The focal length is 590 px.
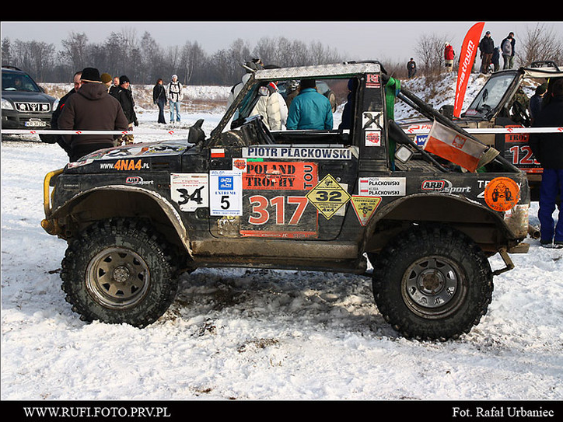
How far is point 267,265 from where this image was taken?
4.93 metres

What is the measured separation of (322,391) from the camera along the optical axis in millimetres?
3838

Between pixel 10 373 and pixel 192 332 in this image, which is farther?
pixel 192 332

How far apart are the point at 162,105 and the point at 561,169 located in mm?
16719

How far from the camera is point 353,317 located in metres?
5.25

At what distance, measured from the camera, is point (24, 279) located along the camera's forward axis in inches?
240

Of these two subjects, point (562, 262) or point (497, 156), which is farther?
point (562, 262)

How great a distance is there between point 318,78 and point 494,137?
14.5ft

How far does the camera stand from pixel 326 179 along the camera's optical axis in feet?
15.5

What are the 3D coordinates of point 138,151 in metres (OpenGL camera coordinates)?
(-1.26, 0.52, -5.21)

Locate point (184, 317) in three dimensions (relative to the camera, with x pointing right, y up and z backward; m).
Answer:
(-0.85, -0.94, -5.22)

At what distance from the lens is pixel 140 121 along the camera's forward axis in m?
23.4

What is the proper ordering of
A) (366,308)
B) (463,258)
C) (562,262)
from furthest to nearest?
(562,262) → (366,308) → (463,258)

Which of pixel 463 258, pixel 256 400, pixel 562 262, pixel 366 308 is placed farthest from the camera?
pixel 562 262

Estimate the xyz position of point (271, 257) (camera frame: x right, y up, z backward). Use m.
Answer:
(-0.09, -0.39, -4.94)

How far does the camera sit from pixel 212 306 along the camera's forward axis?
5500 mm

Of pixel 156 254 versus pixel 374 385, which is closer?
pixel 374 385

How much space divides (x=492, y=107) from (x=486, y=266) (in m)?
4.97

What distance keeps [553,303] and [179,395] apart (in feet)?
11.9

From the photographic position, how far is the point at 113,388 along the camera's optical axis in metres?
3.87

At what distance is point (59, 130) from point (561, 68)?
24.4 feet

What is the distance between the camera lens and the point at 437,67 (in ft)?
115

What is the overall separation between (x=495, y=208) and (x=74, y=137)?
5.11 meters
